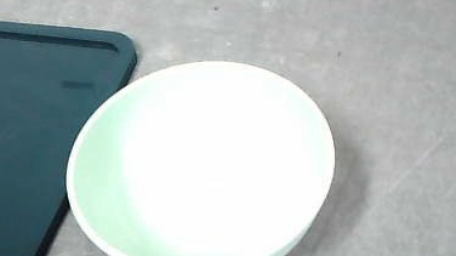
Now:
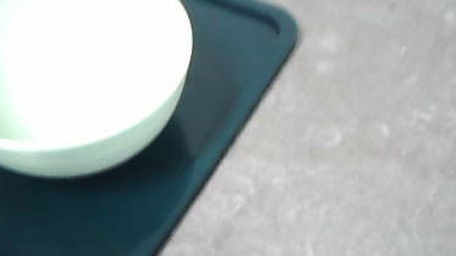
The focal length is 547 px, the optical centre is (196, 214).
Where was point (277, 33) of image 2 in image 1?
[117, 55]
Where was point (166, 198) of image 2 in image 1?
[39, 218]
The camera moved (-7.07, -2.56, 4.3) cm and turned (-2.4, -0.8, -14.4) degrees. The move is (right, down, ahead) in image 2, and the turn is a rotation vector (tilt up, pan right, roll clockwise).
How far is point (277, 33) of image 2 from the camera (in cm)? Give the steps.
Match in image 1: (117, 55)
Lens distortion: small
With the camera's turn undone = (117, 55) rotated by (2.4, 0.8, 14.4) degrees = (169, 16)
Shift in x = 169 − 277 = -108 px
Pixels from centre = 169 − 196 = -27 px
Depth = (focal length × move right − pixels from centre × move ahead) / shift = (547 × (-7.07) − (-27) × 4.3) / (-108) = (-3867.29 − (-116.1)) / (-108) = -3751.19 / (-108) = 34.7 cm
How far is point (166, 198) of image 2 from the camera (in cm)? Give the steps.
Match in image 1: (39, 218)
Lens distortion: small
With the camera's turn undone = (39, 218) rotated by (2.4, 0.8, 14.4) degrees = (54, 157)
Shift in x = 54 − 166 = -112 px
Pixels from centre = 54 − 196 = -142 px
Depth = (focal length × move right − pixels from centre × move ahead) / shift = (547 × (-7.07) − (-142) × 4.3) / (-112) = (-3867.29 − (-610.6)) / (-112) = -3256.69 / (-112) = 29.1 cm
